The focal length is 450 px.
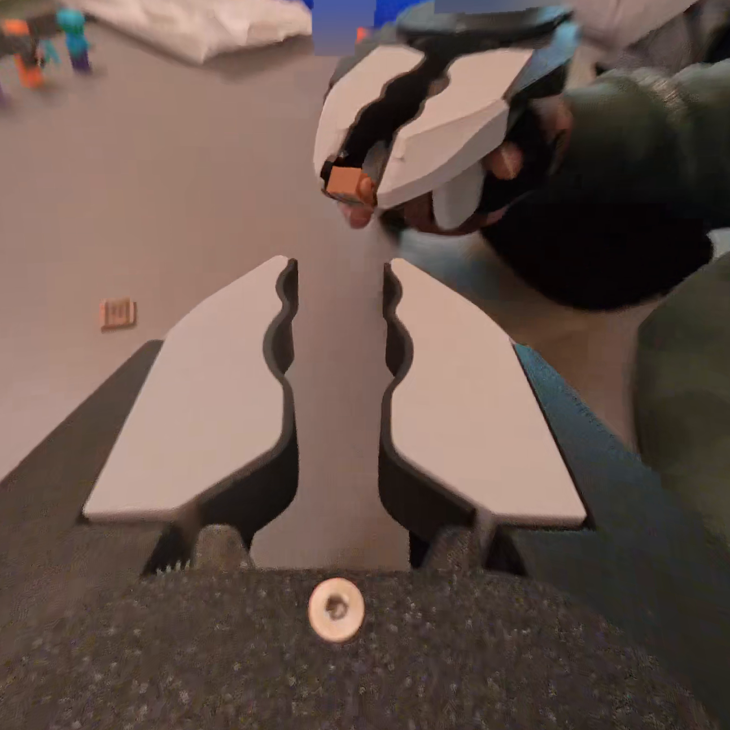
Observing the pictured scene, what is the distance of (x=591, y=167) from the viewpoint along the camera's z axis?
0.264m

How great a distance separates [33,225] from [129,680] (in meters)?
0.291

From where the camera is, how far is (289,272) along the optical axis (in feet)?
0.382

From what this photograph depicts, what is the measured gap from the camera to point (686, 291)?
247mm

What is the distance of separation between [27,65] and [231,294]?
38.3 cm

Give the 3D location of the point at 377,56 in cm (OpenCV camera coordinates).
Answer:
(0.5, -13.3, 17.5)

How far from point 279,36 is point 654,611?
0.541 meters

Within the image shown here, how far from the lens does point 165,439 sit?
7.3cm

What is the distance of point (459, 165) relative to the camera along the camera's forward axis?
0.467ft

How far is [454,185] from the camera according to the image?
0.166 m

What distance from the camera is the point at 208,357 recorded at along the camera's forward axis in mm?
88

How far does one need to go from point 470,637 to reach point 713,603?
32mm

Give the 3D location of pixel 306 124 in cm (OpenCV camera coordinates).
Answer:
(-5.4, -21.7, 37.1)

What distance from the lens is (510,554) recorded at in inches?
2.62

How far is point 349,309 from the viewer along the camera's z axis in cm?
26.4

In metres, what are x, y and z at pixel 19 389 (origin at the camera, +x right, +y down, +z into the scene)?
(-0.155, 0.008, 0.199)
